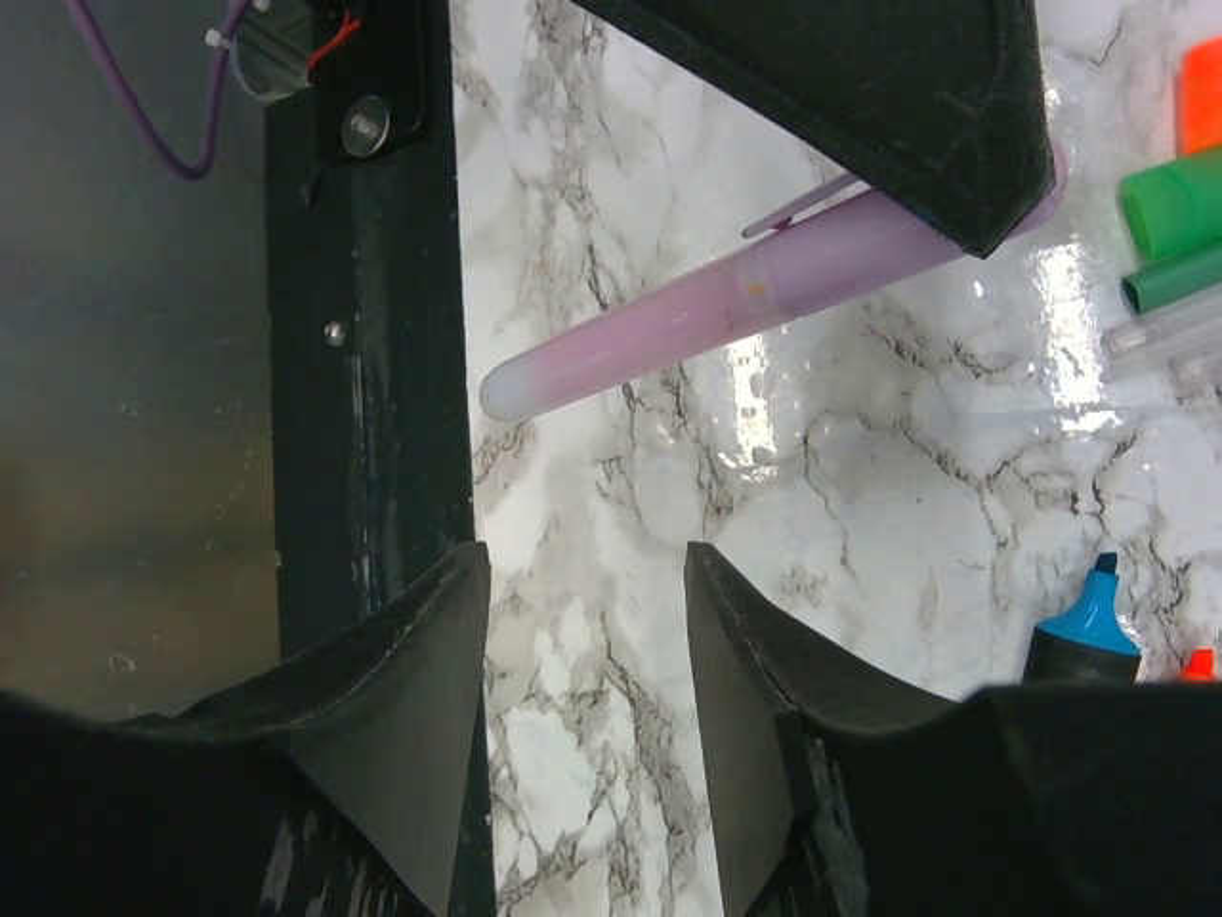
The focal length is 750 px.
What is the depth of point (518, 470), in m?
0.320
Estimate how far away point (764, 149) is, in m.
0.279
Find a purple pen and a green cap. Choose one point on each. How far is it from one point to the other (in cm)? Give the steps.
Purple pen: at (860, 247), depth: about 11.0 cm
Green cap: at (1169, 201), depth: about 21.0 cm
Gap across the image: about 12.8 cm
Depth gap = 21.0 - 11.0 = 10.0 cm
Distance = sqrt(gap across the image^2 + depth gap^2) = sqrt(12.8^2 + 10.0^2) = 16.2 cm
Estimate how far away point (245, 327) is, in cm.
40.0
